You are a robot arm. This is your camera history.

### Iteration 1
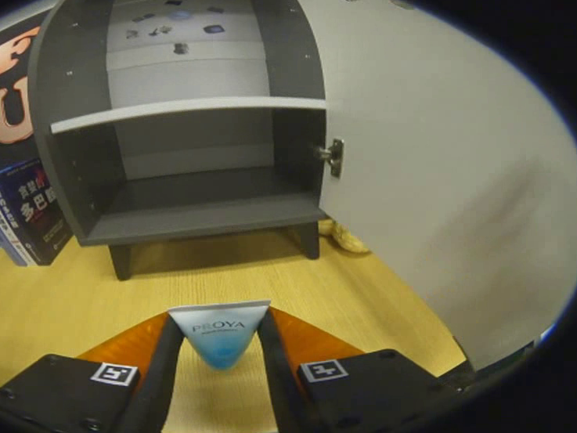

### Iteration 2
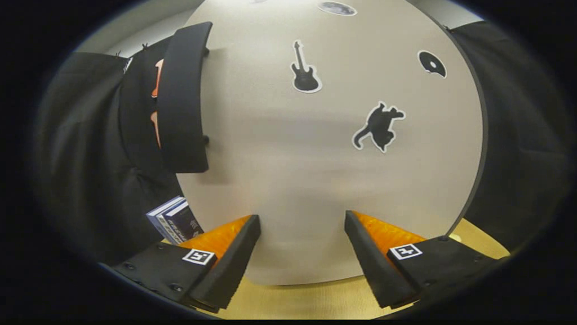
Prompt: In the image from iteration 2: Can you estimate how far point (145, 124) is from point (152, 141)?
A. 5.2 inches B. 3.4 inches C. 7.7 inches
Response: A

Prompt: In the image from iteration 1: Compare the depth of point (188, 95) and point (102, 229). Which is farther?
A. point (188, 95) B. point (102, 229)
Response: A

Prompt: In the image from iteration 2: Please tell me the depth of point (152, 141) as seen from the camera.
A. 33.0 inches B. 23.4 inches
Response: A

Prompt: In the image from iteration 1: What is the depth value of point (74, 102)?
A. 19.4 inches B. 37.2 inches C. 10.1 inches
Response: C

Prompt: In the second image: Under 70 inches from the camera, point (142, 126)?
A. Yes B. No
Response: A

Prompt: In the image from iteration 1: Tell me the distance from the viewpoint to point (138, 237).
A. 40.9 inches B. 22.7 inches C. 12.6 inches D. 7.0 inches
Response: C

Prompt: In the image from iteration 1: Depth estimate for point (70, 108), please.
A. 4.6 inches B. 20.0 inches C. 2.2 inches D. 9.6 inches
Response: D

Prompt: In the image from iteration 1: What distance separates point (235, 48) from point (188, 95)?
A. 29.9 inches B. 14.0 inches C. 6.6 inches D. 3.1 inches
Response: C

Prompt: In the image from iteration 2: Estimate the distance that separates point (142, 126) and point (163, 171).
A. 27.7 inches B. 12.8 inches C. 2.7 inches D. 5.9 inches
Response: B

